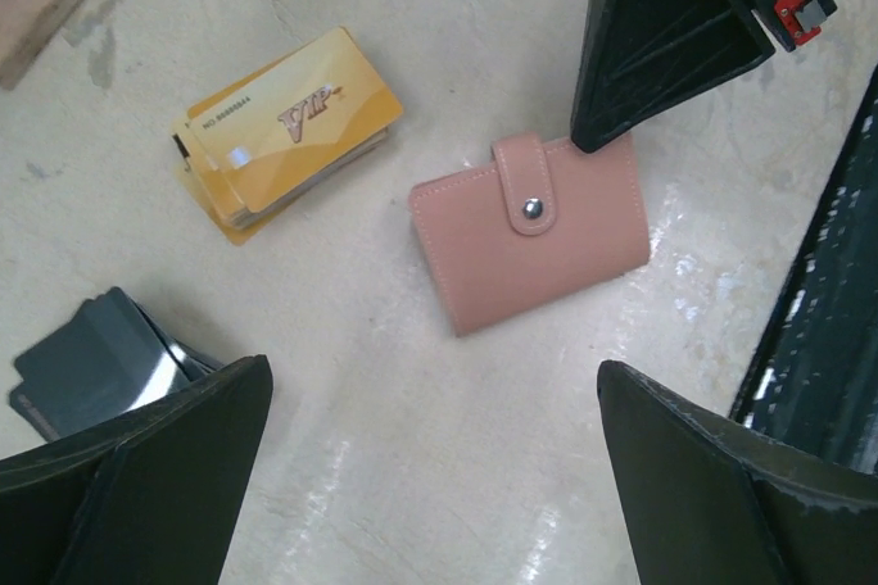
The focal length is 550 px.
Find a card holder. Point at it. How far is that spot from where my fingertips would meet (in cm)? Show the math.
Where the fingertips would meet: at (431, 372), depth ~ 14.8 cm
Card holder: at (530, 222), depth ~ 25.0 cm
Forward = object depth - fingertip depth = 25.0 - 14.8 = 10.2 cm
Right of the fingertips ~ 3.9 cm
Down from the fingertips ~ -5.1 cm
Total distance = sqrt(forward**2 + right**2 + down**2) = sqrt(10.2**2 + 3.9**2 + (-5.1)**2) = 12.1 cm
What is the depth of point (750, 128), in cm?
30.4
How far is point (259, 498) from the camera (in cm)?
26.3
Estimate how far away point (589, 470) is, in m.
0.276
